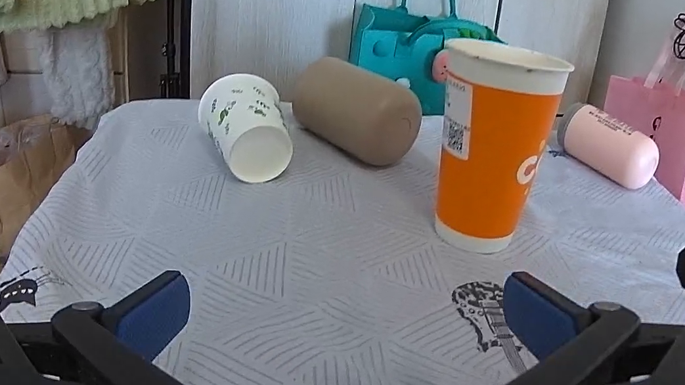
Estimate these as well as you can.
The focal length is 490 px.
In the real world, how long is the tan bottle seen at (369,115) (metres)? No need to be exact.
Maybe 0.12 m.

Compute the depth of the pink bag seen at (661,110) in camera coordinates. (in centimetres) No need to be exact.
88 cm.

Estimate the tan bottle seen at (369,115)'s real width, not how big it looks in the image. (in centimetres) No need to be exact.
Around 7 cm, I'd say.

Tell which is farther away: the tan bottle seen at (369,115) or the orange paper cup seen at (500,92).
Probably the tan bottle.

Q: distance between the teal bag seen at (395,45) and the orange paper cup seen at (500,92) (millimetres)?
612 mm

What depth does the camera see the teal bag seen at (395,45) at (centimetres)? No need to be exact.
Somewhere near 86 cm.

